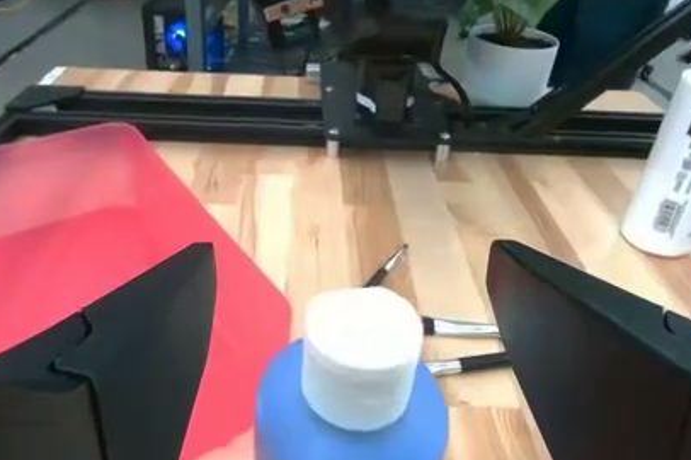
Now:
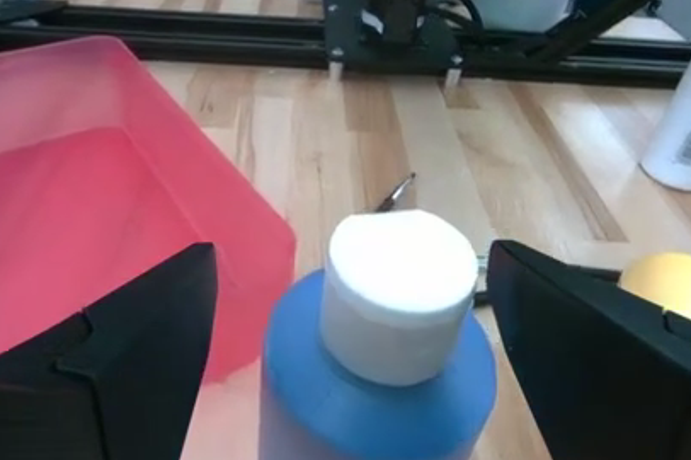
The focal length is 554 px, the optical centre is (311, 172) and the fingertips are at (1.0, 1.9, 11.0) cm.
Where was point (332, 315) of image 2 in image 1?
[310, 374]
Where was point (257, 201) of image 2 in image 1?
[257, 274]
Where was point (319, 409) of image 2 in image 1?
[301, 452]
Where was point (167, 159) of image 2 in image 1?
[174, 235]
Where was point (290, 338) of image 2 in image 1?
[277, 394]
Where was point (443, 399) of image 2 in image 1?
[402, 439]
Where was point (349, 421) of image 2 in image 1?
out of view
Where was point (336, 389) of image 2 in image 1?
[314, 435]
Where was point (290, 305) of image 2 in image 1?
[277, 368]
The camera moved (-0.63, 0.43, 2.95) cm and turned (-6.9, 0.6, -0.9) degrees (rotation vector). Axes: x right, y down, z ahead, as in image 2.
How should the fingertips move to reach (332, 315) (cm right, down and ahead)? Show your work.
Same point in image 1: (310, 374)
Lens distortion: small
Without the rotation = (310, 374) rotated by (6.9, -0.6, 0.9) degrees = (302, 301)
Disparity in x = 302 - 332 = -30 px
Pixels from centre = 302 - 311 = -9 px
Depth = (focal length × move right - pixels from centre × move ahead) / disparity = (554 × (-0.63) - (-9) × 2.95) / (-30) = (-349.02 - (-26.55)) / (-30) = -322.47 / (-30) = 10.7 cm
Right of the camera = (x - centre x) × depth / focal length = (332 - 311) × 10.7 / 554 = 0.4 cm
Down from the camera = (y - centre y) × depth / focal length = (315 - 172) × 10.7 / 554 = 2.8 cm
Offset = (right, down, depth) - fingertips = (0.4, 2.8, 10.7) - (1.0, 1.9, 11.0) = (-0.6, 0.9, -0.3) cm
Between the fingers? yes
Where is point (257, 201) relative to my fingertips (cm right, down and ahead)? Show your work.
Same point in image 1: (257, 274)
Lens distortion: small
Without the rotation = (257, 274) rotated by (6.9, -0.6, 0.9) degrees = (251, 205)
Disparity in x = 251 - 257 = -6 px, too small to triangulate
Depth by eye ≈ 24.8 cm
Right of the camera = (x - centre x) × depth / focal length = (257 - 311) × 24.8 / 554 = -2.4 cm
Down from the camera = (y - centre y) × depth / focal length = (201 - 172) × 24.8 / 554 = 1.3 cm
Offset = (right, down, depth) - fingertips = (-2.4, 1.3, 24.8) - (1.0, 1.9, 11.0) = (-3.4, -0.6, 13.8) cm
Between the fingers? no
